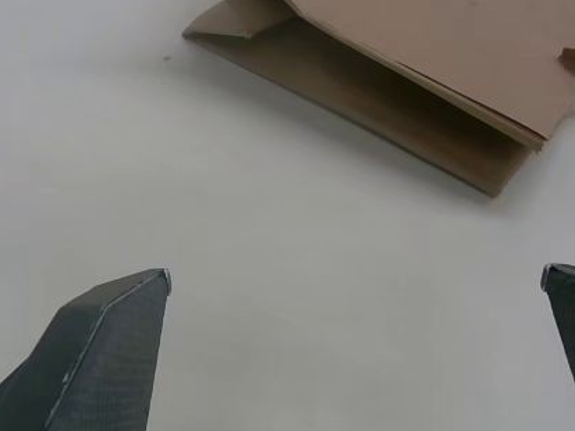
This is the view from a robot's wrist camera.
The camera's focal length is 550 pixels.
Point (130, 313) lies at roughly 80 mm from the camera.
The camera is separated from point (337, 134) by 211 mm.
Measured from the camera, the farther of point (105, 285) and point (422, 195) is point (422, 195).
Of point (255, 92) and point (152, 356), the camera is closer to point (152, 356).
The Euclidean distance from point (422, 195) to point (255, 92) measures 80 mm.
Point (458, 170) sits 193 mm from the camera.
